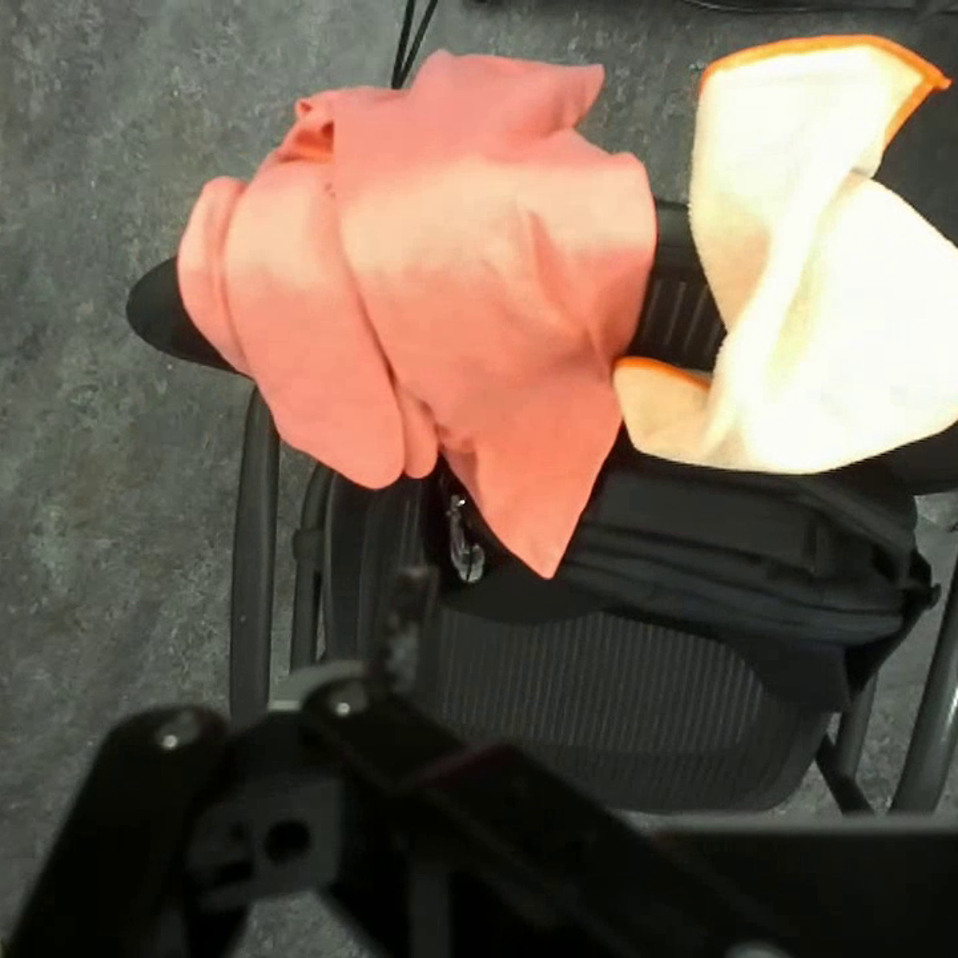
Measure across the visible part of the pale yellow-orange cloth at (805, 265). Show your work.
True size ≈ 17.0 cm
Endpoints: (747, 51), (858, 461)
Apparent size = √((858 - 747)² + (461 - 51)²) = 425 px
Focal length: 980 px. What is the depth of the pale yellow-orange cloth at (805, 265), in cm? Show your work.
Depth = focal length × true size / apparent size = 980 × 17.0 / 425 = 39.2 cm
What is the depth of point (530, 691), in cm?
102.0
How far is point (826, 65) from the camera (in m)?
0.389
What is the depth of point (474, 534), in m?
0.685
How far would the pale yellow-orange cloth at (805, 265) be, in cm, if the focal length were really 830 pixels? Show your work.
Depth = focal length × true size / apparent size = 830 × 17.0 / 425 = 33.2 cm
